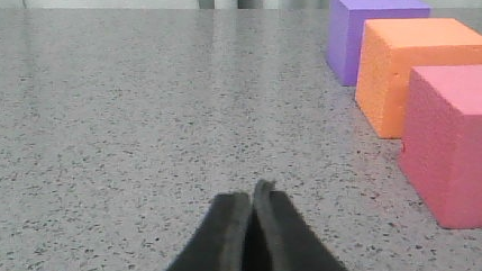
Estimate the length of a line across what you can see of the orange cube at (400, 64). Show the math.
Physical size ~ 8.4 cm
Endpoints: (356, 101), (455, 19)
Size in pixels = sqrt((455 - 356)**2 + (101 - 19)**2) = 129 px
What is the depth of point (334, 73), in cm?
44.5
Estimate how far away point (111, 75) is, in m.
0.437
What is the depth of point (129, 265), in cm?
23.3
